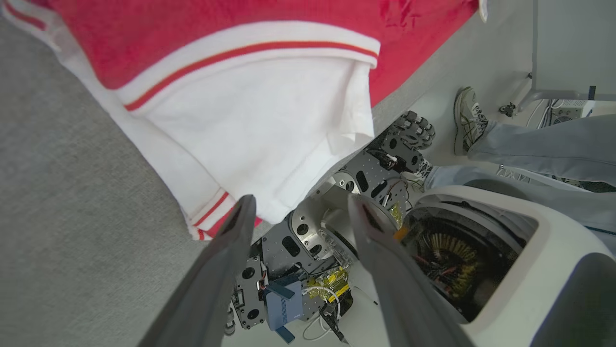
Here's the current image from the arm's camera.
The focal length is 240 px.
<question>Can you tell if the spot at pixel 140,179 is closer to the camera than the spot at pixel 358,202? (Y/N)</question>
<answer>N</answer>
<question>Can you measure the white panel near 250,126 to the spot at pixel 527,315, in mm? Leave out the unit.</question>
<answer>240</answer>
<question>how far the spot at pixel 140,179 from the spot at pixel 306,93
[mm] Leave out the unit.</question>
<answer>125</answer>
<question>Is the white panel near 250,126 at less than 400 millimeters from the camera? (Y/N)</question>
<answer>Y</answer>
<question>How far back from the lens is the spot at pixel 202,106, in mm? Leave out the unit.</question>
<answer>137</answer>
